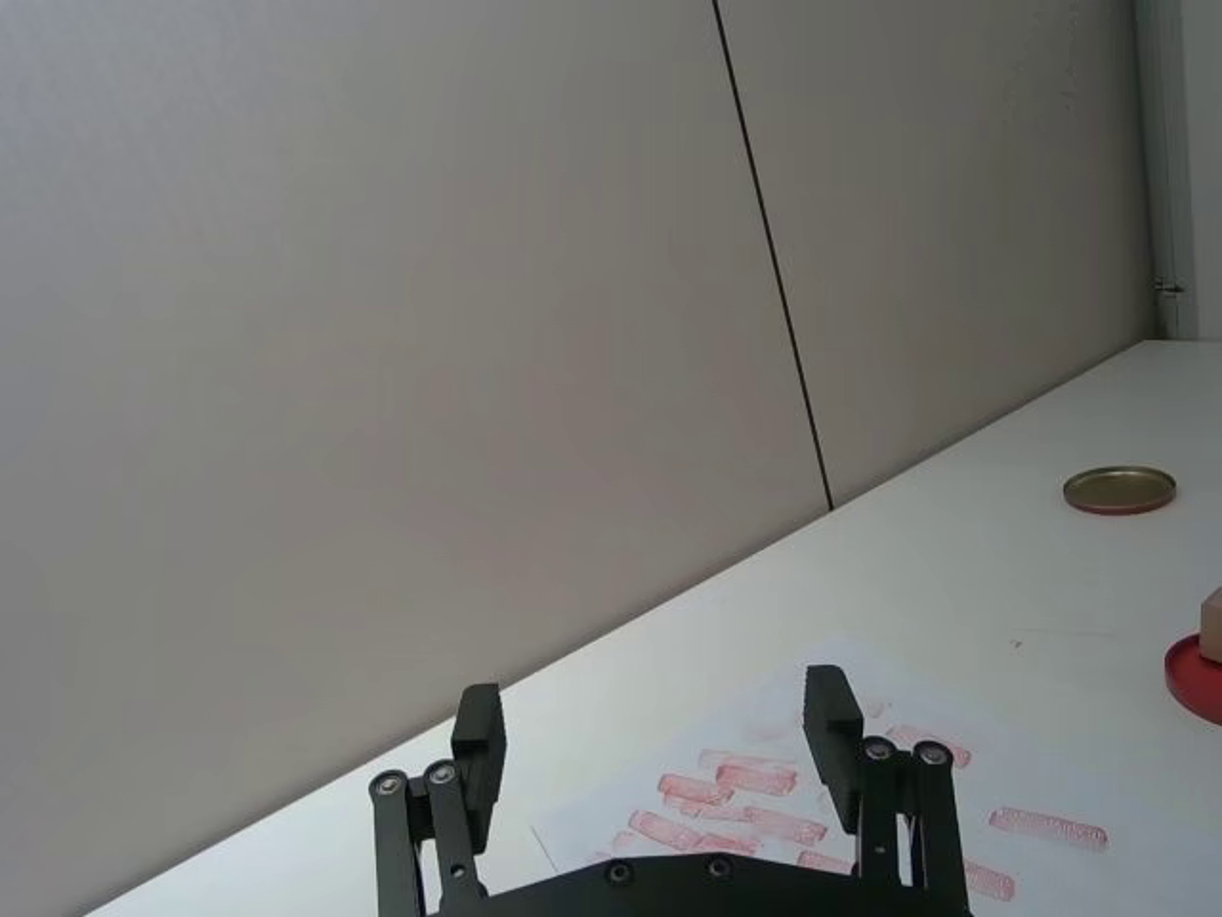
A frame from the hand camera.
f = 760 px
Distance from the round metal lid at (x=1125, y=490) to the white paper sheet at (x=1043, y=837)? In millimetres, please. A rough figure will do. 312
